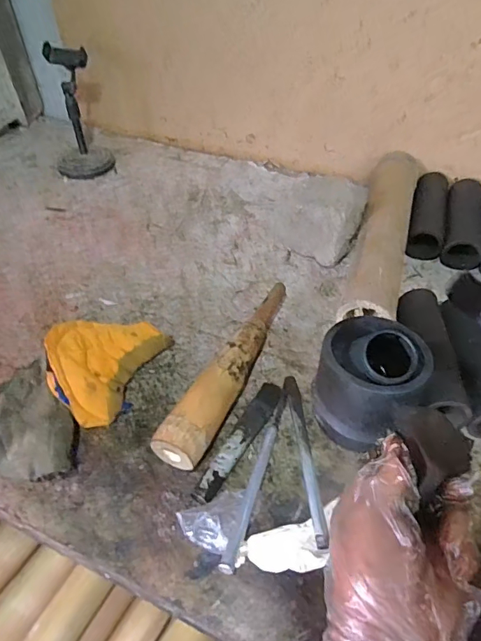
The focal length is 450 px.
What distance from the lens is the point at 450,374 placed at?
541 millimetres

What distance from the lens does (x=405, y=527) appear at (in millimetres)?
272

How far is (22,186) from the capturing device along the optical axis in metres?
0.850

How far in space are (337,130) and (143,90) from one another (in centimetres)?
40.6

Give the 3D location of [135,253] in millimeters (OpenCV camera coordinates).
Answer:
(-167, -106, 720)

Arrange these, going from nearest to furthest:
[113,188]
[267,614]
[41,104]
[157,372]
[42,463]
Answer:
[267,614] < [42,463] < [157,372] < [113,188] < [41,104]

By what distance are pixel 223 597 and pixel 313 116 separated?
748 mm

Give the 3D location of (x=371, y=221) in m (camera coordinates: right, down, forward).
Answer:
(0.192, -0.145, 0.662)

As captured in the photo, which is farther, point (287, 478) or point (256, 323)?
point (256, 323)

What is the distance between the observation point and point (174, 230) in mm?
757

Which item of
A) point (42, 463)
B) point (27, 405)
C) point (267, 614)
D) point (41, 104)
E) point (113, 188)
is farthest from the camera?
point (41, 104)

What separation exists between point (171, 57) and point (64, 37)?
0.767 feet

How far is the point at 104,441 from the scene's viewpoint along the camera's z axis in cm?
48.6

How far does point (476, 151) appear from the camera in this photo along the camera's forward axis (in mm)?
742

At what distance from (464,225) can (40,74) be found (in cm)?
94.9

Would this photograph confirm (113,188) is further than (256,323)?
Yes

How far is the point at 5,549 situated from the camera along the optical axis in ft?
2.619

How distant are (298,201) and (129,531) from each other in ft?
1.551

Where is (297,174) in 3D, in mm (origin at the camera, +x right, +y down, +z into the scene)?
(110, -280, 870)

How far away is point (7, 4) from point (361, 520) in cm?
110.9

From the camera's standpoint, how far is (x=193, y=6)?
0.765 m

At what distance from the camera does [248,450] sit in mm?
477

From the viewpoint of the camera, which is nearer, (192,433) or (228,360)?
(192,433)
